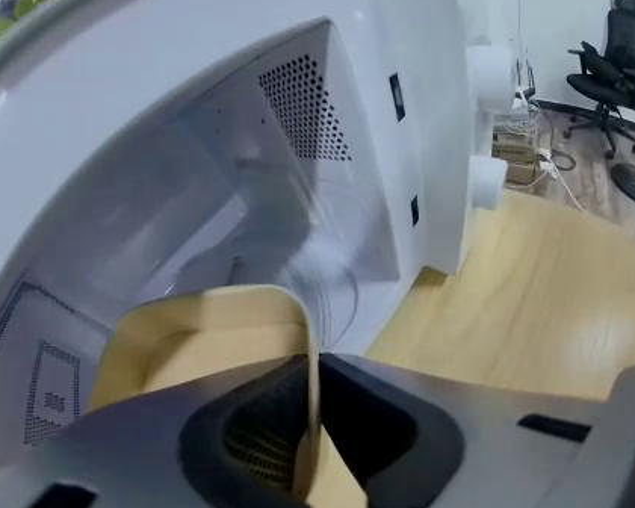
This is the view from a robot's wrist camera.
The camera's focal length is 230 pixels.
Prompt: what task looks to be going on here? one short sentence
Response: The gripper is moving a tan container into or out of a microwave.

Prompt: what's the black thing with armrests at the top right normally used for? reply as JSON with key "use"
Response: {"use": "sitting"}

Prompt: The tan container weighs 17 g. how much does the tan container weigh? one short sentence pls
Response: The tan container weighs 17 g.

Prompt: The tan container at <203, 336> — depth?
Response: 14.7 centimeters

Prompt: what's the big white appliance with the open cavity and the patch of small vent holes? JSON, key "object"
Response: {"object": "microwave"}

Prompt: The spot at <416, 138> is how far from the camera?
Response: 12.2 centimeters

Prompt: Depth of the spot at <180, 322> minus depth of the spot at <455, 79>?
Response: 6.2 centimeters

